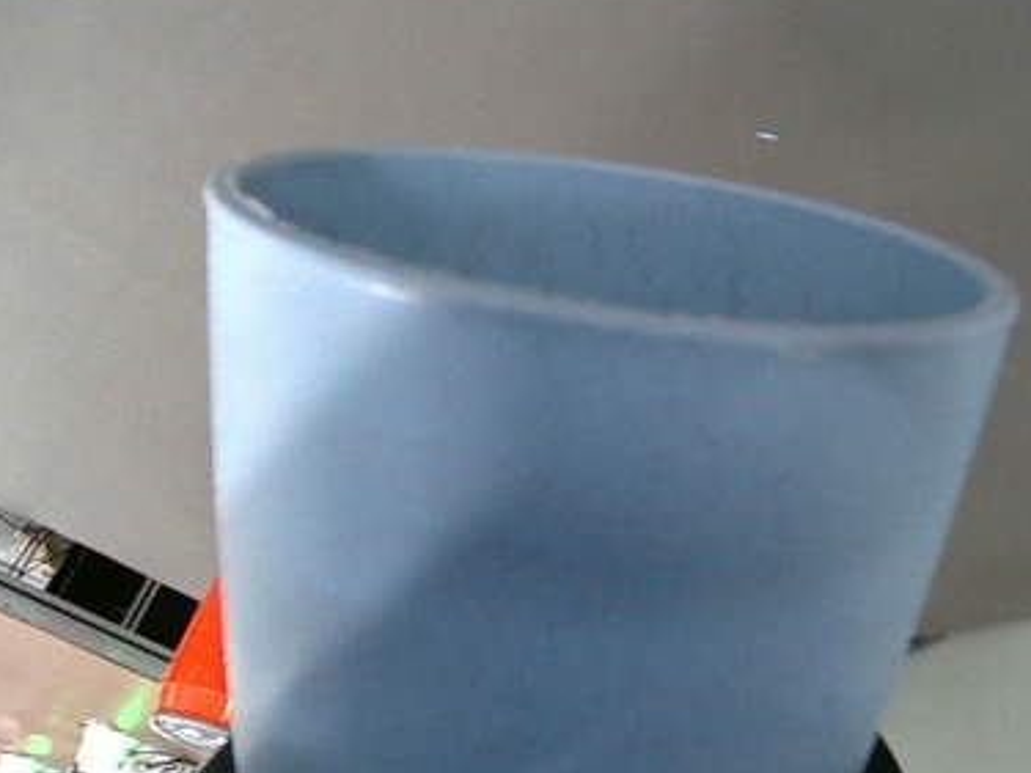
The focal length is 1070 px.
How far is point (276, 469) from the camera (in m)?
0.09
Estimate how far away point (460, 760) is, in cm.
9.0
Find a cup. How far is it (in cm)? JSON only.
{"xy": [592, 447], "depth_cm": 7.6}
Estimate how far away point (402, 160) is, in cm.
13.3
